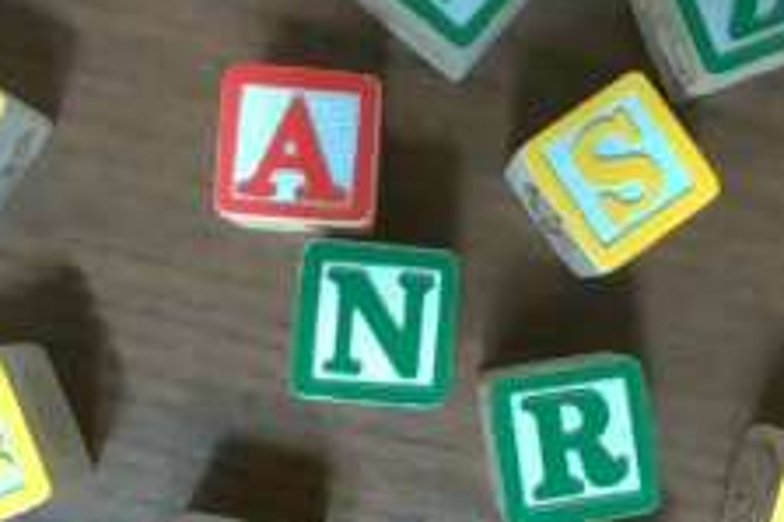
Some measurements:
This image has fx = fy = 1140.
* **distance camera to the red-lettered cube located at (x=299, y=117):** 21.6 cm
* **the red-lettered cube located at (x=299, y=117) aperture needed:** 2.9 cm
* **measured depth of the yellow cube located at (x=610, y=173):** 22.3 cm
